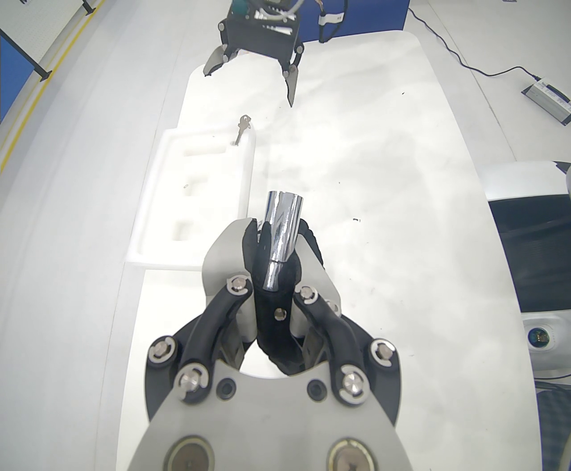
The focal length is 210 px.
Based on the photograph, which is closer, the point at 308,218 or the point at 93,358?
the point at 308,218

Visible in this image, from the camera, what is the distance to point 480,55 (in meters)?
1.173

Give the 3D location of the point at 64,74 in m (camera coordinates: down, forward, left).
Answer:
(-1.809, 2.090, 2.283)

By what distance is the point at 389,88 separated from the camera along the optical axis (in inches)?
17.14

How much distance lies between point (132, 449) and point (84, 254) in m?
1.327

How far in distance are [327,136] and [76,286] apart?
1.527 m

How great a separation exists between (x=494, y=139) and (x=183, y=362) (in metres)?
1.566

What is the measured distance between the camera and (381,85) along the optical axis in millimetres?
443

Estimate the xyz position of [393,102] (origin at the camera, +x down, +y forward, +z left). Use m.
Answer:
(-0.279, 0.421, -0.246)

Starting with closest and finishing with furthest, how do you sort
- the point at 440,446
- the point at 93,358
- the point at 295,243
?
1. the point at 295,243
2. the point at 440,446
3. the point at 93,358

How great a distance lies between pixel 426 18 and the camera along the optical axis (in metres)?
1.369

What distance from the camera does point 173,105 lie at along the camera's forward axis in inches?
58.70

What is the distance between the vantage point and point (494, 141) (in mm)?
986

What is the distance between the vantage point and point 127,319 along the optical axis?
104.9 cm

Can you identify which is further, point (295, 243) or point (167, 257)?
point (167, 257)

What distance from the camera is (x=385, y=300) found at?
30.8 centimetres

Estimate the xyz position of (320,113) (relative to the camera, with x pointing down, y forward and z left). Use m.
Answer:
(-0.268, 0.448, -0.101)

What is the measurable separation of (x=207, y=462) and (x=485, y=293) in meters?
0.396

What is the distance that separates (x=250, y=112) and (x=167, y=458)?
1.847 ft

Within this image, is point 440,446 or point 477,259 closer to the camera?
point 440,446

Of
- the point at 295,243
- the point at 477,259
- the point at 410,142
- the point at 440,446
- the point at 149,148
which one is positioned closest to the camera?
the point at 295,243

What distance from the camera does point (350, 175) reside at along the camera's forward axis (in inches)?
15.17

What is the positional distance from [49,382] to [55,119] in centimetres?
220.6
